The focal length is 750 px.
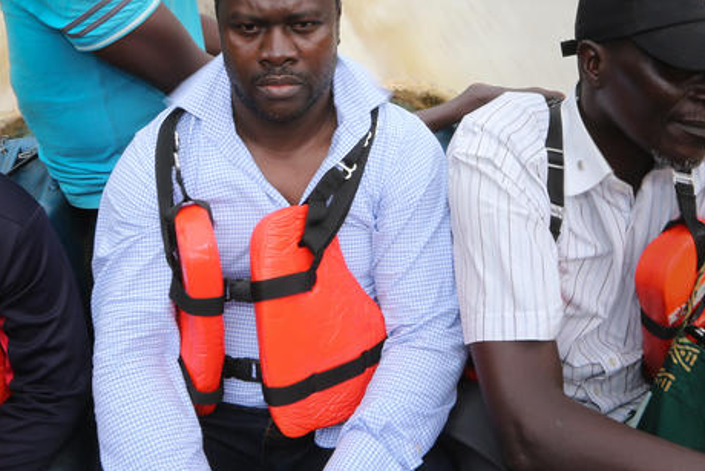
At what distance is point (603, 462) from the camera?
1.34 m

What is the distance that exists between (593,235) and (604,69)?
306 millimetres

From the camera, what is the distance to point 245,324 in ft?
4.86

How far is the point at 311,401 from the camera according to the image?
144 centimetres

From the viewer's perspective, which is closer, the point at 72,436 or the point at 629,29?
the point at 629,29

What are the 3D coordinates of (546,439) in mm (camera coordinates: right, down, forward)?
(319, 334, 1342)

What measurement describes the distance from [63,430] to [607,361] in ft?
3.46

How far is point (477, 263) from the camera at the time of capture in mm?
1395

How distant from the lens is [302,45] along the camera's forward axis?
55.7 inches

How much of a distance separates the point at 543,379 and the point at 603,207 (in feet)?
1.11

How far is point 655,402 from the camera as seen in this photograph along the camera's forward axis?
4.78 ft

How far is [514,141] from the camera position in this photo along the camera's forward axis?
56.4 inches

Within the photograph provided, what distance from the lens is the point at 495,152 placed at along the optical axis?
1407mm

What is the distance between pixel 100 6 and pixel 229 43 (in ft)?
1.46

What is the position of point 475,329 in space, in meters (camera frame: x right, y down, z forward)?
(0.21, 0.16, 1.39)

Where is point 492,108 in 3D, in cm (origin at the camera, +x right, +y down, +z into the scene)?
(28, -26, 151)

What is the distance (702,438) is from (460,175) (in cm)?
61

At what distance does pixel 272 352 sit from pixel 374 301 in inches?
9.5

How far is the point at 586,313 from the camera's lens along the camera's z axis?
4.90ft

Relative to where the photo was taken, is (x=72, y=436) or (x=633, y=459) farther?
(x=72, y=436)
